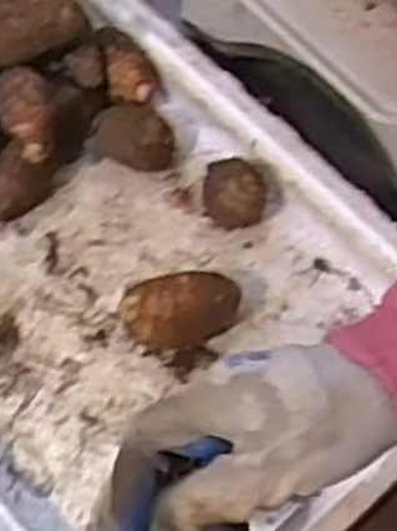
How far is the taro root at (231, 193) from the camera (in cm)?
61.1
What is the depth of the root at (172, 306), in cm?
57.1
